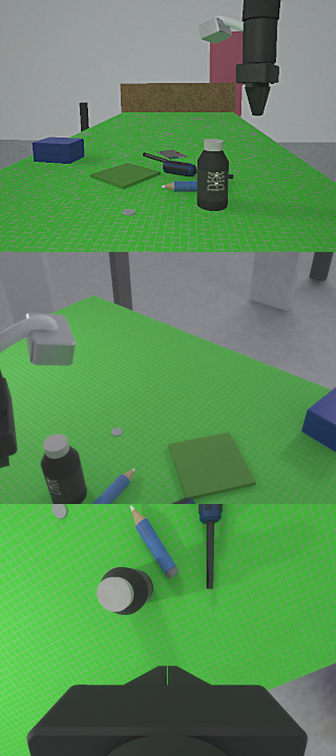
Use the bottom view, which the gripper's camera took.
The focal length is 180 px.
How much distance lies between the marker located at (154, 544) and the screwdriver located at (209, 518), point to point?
~0.071 m
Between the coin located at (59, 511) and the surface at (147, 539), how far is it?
~0.120 m
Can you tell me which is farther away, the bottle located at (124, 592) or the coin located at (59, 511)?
The coin
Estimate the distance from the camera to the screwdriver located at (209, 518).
~0.212 m
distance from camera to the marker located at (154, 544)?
~0.226 m
